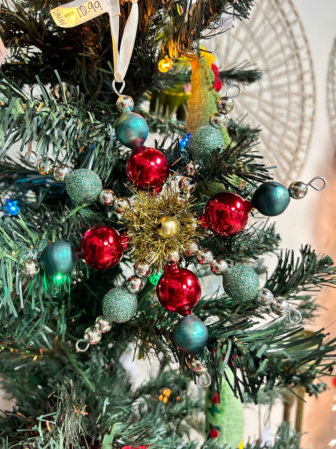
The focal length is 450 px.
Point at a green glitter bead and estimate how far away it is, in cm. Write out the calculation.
Pixel: (241, 282)
Edge pixels: (227, 270), (255, 296)
Size in the image = sqrt((255 - 227)^2 + (296 - 270)^2) = 38 px
Physical size ≈ 1.7 cm
Distance = focal length * physical size / size in the image = 450 * 1.7 / 38 = 20.1 cm
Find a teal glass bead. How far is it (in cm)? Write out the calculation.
Pixel: (190, 335)
Edge pixels: (186, 316), (195, 355)
Size in the image = sqrt((195 - 186)^2 + (355 - 316)^2) = 40 px
Physical size ≈ 1.7 cm
Distance = focal length * physical size / size in the image = 450 * 1.7 / 40 = 19.1 cm
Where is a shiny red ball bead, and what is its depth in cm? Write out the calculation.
Pixel: (178, 289)
Edge pixels: (171, 264), (187, 316)
Size in the image = sqrt((187 - 171)^2 + (316 - 264)^2) = 54 px
Physical size ≈ 2.5 cm
Distance = focal length * physical size / size in the image = 450 * 2.5 / 54 = 20.8 cm
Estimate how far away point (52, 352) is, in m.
0.266
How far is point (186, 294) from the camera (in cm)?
20.3
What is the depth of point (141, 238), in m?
0.216
